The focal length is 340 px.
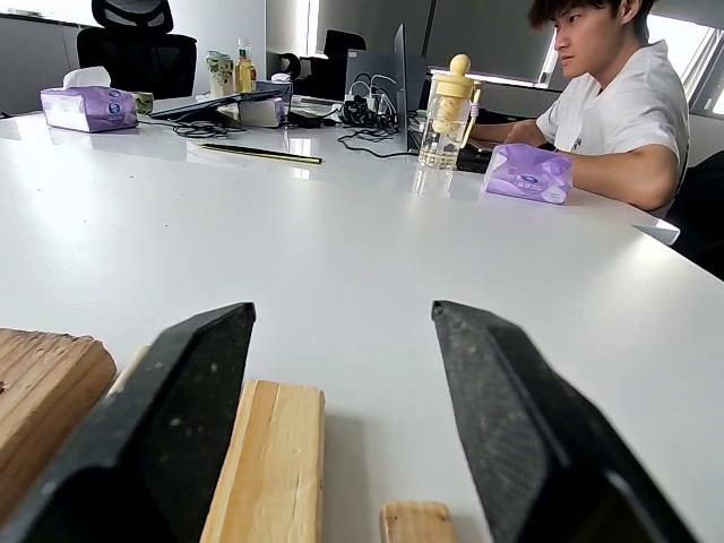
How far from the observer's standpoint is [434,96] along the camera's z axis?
61.1cm

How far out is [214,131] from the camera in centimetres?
69.1

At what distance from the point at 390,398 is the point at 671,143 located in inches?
29.07

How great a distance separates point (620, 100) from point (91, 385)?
94.2cm

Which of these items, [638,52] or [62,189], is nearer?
[62,189]

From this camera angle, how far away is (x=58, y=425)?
4.88 inches

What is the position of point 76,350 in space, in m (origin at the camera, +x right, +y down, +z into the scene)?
(-0.116, 0.025, 0.141)

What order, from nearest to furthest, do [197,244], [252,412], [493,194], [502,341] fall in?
[502,341]
[252,412]
[197,244]
[493,194]

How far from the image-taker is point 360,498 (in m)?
0.132

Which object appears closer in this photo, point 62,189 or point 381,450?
point 381,450

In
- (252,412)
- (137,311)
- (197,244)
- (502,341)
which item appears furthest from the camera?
(197,244)

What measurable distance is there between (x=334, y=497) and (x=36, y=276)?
0.778 feet

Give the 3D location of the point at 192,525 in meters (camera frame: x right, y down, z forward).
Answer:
(-0.032, 0.045, 0.066)

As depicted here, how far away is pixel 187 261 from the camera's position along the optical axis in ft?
0.852

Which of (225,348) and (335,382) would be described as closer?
(225,348)

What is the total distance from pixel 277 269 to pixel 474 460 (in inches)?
8.54

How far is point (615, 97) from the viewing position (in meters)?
0.702

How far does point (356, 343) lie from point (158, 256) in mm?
172

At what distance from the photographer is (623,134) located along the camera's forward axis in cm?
65.7

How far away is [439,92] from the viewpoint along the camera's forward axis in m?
0.599

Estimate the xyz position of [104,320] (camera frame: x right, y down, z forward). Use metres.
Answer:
(-0.145, 0.017, 0.197)

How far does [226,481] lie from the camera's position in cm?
11.1

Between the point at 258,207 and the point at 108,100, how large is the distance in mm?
458
